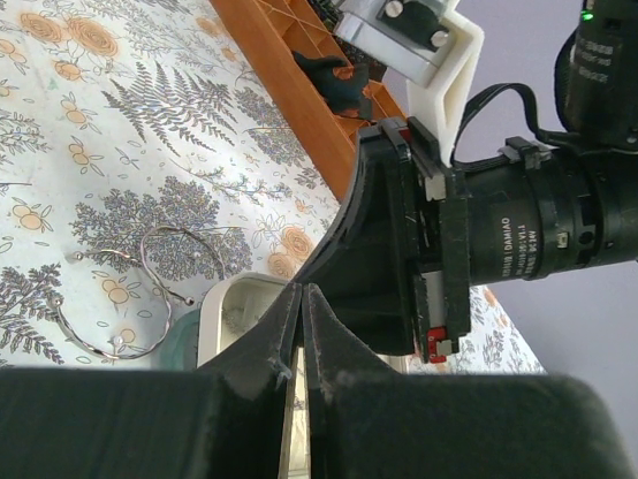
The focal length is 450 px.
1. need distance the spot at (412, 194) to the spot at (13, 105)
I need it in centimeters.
24.5 cm
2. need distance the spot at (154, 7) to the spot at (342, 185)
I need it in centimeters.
26.2 cm
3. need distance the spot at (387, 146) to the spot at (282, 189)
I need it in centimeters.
25.5 cm
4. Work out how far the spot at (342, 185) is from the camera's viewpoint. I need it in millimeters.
485 mm
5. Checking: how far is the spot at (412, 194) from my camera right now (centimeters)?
17.8 cm
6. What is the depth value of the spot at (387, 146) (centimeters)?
17.8 cm
